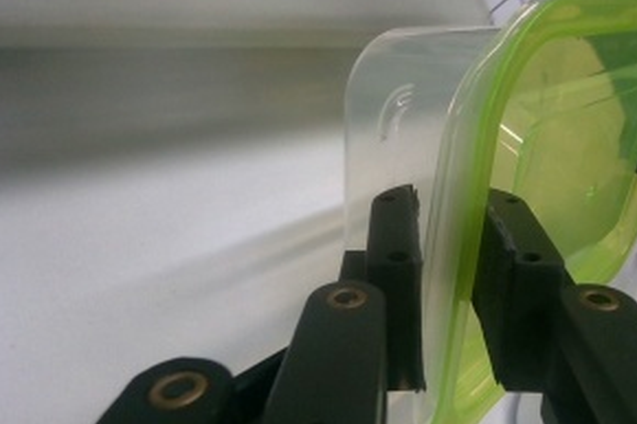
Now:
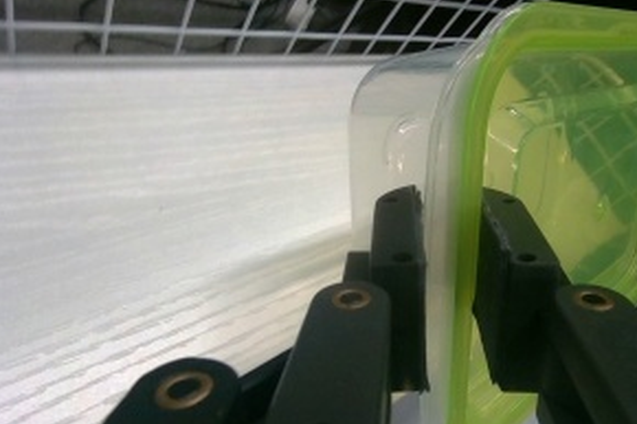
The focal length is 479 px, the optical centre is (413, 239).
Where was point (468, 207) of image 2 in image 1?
moved
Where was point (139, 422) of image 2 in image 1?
on the gripper
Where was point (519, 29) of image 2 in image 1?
moved
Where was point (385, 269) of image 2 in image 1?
on the gripper
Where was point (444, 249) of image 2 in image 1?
moved
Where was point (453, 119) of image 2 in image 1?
moved
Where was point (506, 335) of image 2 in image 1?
on the gripper
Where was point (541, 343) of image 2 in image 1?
on the gripper
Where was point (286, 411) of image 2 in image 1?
on the gripper
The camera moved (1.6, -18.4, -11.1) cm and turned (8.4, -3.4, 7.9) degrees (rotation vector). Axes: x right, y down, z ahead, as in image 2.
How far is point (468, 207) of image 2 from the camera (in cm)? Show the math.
Match in image 1: it moved, so can't triangulate
Depth by eye ≈ 9.8 cm
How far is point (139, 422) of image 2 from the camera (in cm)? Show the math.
Match in image 1: it moves with the camera, so can't triangulate
Depth by eye ≈ 5.5 cm
